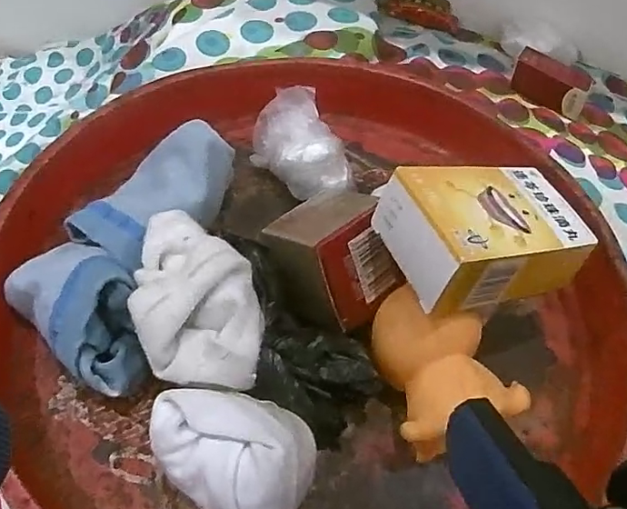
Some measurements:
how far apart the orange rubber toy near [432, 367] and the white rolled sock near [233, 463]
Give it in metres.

Approx. 0.086 metres

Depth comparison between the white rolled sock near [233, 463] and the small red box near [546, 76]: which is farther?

The small red box

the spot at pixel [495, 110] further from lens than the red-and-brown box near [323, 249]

Yes

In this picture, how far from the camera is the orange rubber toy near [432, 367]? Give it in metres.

Approx. 0.214 metres

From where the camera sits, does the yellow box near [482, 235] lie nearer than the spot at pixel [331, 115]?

Yes

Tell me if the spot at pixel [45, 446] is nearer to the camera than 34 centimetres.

Yes

